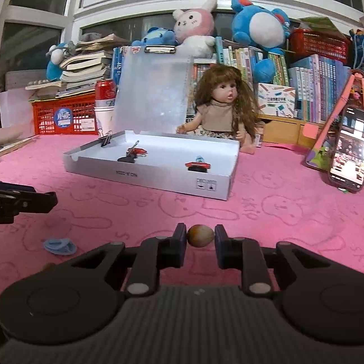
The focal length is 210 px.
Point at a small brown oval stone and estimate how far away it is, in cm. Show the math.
Location: (201, 236)
Endpoints: (200, 224), (200, 247)
Span in the image = 247 - 224 = 23 px
True span: about 1.5 cm
Depth = focal length * true span / span in the image = 210 * 1.5 / 23 = 13.7 cm
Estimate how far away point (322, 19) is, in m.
0.37
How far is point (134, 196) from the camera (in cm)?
27.4
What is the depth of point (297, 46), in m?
0.56
